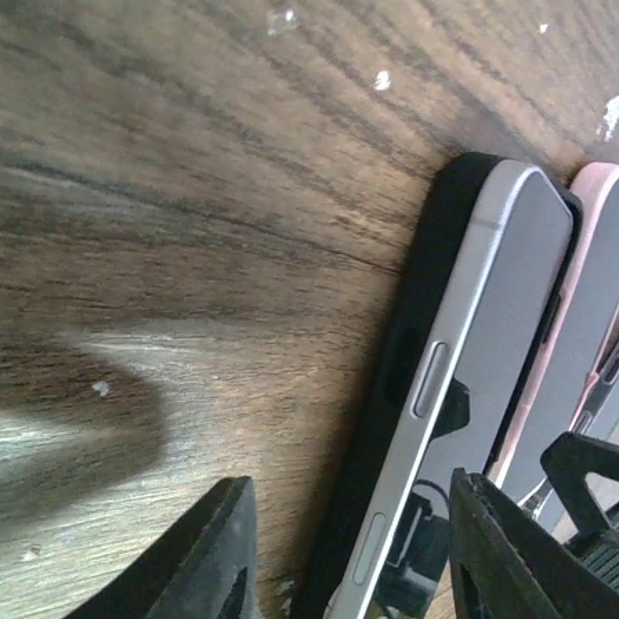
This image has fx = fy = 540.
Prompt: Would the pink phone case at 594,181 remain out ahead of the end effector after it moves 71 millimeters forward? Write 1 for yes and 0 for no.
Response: 1

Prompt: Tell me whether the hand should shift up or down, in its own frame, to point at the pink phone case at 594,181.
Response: The gripper should go up.

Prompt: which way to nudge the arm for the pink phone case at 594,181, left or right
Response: The pink phone case at 594,181? right.

